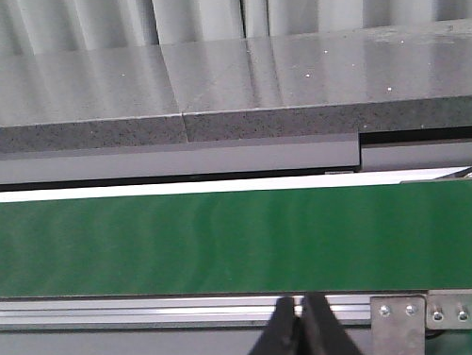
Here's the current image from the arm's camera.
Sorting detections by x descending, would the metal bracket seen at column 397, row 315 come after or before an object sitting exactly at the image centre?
Before.
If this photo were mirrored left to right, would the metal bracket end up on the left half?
Yes.
